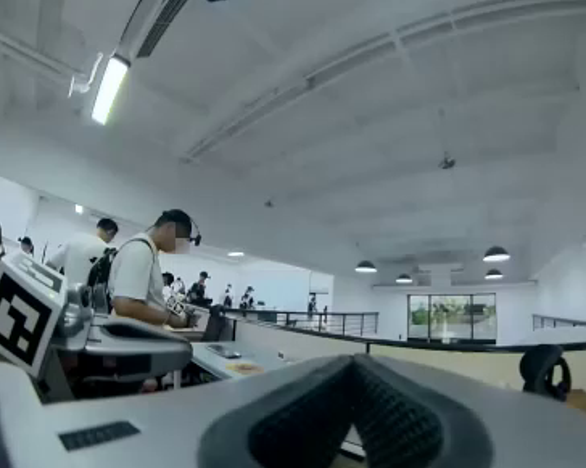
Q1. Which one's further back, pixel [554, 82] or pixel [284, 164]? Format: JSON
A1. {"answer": "pixel [284, 164]"}

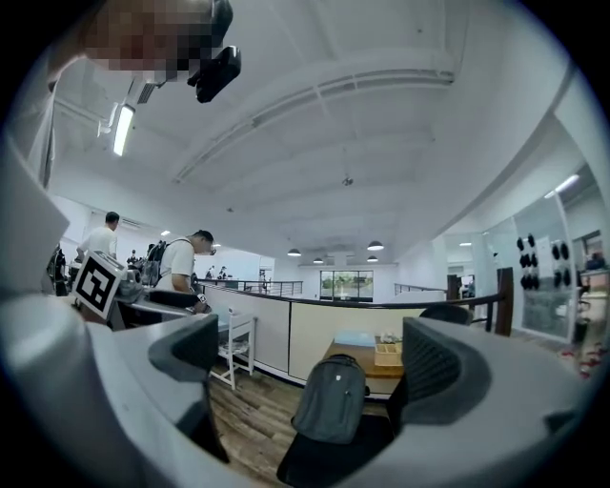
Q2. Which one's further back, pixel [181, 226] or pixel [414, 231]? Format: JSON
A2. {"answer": "pixel [414, 231]"}

